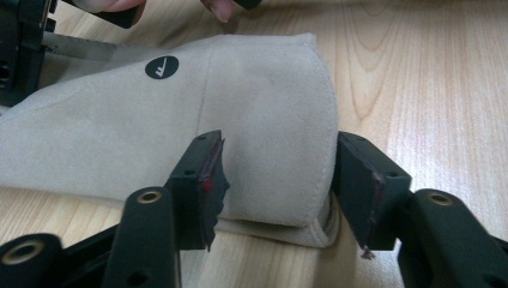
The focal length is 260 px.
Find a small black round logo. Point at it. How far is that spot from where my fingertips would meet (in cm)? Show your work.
Where the fingertips would meet: pixel (276, 161), depth ≈ 11.4 cm
Small black round logo: pixel (161, 69), depth ≈ 10.4 cm
Forward = object depth − fingertip depth = 10.4 − 11.4 = -1.0 cm
Right of the fingertips ≈ -4.7 cm
Down from the fingertips ≈ -3.7 cm
Total distance = √(forward² + right² + down²) = √((-1.0)² + (-4.7)² + (-3.7)²) = 6.1 cm
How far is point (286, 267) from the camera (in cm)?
9.8
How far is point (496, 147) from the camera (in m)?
0.11
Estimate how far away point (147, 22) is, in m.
0.19
